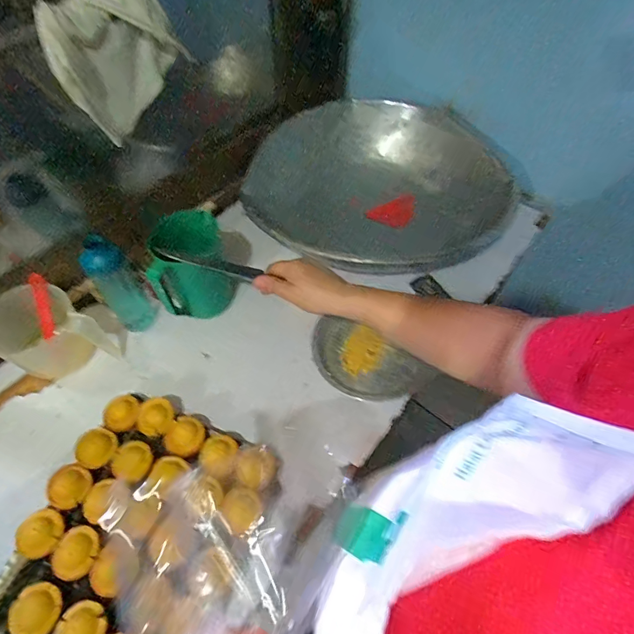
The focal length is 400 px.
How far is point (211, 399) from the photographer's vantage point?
74.5 centimetres

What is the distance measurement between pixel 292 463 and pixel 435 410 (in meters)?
0.271

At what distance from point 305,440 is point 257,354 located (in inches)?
8.15

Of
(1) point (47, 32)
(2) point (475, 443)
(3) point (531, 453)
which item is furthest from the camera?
(1) point (47, 32)

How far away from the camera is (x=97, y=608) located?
1.733 feet

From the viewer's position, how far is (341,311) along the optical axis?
527 millimetres

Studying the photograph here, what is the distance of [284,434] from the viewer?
0.717 metres

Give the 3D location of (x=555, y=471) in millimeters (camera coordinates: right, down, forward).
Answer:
(130, 85, 231)

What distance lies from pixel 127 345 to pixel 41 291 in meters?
0.188

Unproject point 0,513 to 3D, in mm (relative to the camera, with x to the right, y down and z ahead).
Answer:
(-514, 318, 632)

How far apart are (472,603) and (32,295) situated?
826 millimetres

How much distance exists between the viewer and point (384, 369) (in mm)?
777

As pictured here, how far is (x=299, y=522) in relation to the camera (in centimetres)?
63.8

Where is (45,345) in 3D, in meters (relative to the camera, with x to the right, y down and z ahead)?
(-0.526, 0.056, 0.743)

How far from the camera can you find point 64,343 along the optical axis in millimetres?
772

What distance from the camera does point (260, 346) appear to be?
837mm

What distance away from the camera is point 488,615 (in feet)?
0.697

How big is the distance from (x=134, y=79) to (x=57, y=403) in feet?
1.931

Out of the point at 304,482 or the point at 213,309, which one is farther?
the point at 213,309

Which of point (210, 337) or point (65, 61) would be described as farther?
point (210, 337)

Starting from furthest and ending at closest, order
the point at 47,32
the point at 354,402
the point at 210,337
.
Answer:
the point at 210,337 > the point at 354,402 > the point at 47,32

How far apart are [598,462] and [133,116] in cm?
75.1

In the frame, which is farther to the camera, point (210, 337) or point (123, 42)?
point (210, 337)
